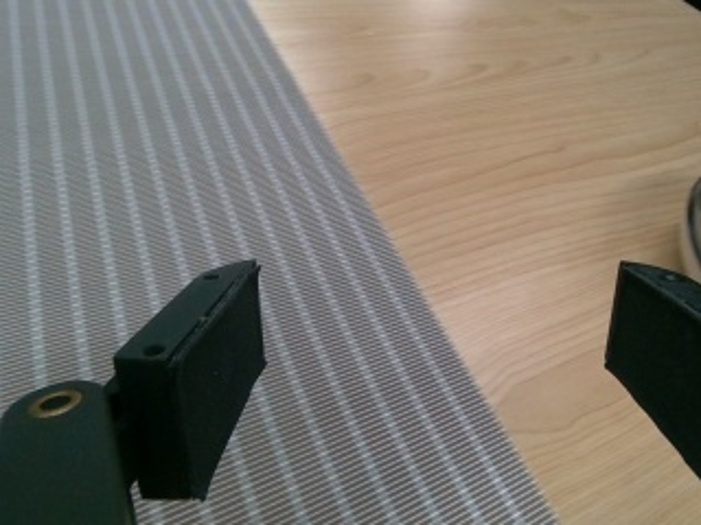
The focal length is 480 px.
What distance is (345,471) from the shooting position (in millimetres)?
156

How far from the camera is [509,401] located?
17.7cm

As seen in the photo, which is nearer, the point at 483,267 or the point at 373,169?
the point at 483,267

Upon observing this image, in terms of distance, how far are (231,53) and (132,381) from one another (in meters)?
0.280

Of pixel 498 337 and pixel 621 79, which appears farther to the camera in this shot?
pixel 621 79

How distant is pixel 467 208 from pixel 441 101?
0.096 metres

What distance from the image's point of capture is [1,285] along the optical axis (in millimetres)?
185

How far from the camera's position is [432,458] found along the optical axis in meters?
0.161

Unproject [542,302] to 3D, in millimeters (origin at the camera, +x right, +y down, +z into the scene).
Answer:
(87, 18, 209)

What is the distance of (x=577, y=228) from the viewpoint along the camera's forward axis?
24.2 centimetres

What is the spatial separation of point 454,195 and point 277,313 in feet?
0.377

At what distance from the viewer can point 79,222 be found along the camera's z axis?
0.679 ft

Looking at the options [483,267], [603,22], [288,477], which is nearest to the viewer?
[288,477]

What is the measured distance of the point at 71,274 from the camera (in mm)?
191

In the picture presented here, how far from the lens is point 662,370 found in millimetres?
77

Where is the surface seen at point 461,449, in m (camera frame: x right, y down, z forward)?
(0.039, 0.066, 0.164)

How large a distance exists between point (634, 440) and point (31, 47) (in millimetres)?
356

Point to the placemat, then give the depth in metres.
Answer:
(95, 197), 0.216 metres
